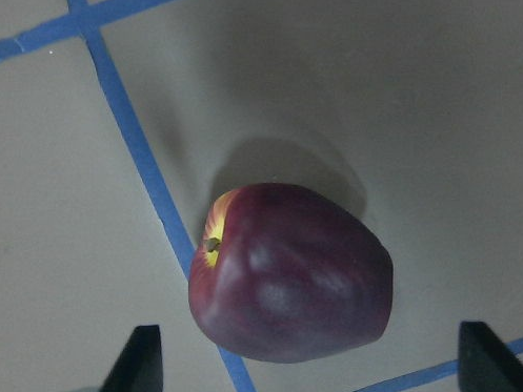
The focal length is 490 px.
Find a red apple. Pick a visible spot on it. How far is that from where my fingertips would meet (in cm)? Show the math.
Where the fingertips would meet: pixel (306, 334), depth ~ 16.0 cm
Red apple: pixel (290, 281), depth ~ 18.1 cm
Ahead = object depth - fingertip depth = 18.1 - 16.0 = 2.1 cm
Right of the fingertips ~ -0.4 cm
Down from the fingertips ~ -1.2 cm
Straight-line distance = sqrt(ahead**2 + right**2 + down**2) = sqrt(2.1**2 + (-0.4)**2 + (-1.2)**2) = 2.5 cm
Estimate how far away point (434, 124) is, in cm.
22.8
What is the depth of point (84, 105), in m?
0.219
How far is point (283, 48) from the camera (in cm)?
21.6
